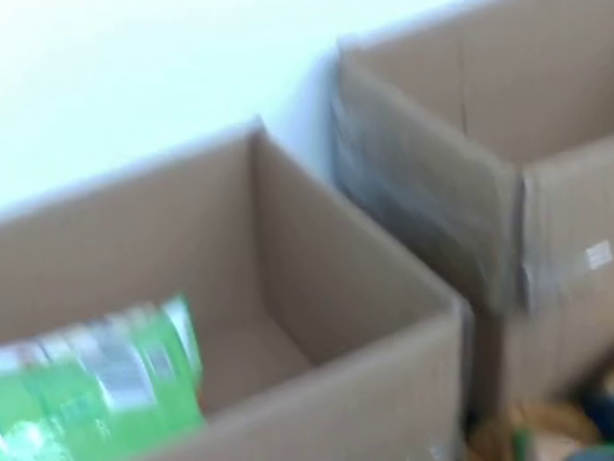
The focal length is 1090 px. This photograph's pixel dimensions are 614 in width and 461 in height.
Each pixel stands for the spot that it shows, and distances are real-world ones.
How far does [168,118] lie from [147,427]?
20.8 centimetres

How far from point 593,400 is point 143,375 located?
0.26 m

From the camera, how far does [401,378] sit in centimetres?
49.6

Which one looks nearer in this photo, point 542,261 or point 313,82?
point 542,261

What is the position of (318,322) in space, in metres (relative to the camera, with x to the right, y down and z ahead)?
(0.007, 0.054, 0.644)

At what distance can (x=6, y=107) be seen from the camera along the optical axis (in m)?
0.57

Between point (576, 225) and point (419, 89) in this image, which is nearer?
point (576, 225)

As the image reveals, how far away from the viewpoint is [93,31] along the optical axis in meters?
0.57

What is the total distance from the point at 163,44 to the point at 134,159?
7.0 centimetres

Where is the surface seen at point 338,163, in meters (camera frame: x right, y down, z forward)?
(0.019, -0.041, 0.674)

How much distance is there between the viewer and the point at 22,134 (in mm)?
580

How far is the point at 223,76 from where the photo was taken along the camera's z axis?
24.64 inches

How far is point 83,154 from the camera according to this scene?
60.5cm

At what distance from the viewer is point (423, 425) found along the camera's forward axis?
523mm

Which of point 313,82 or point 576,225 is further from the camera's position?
point 313,82

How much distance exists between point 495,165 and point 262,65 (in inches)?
6.62

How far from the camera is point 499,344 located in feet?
1.92

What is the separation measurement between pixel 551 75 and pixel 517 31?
4.9 cm

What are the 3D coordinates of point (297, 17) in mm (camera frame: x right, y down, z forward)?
(-6, -122, 631)

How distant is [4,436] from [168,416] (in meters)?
0.08

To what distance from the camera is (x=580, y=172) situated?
53.5cm
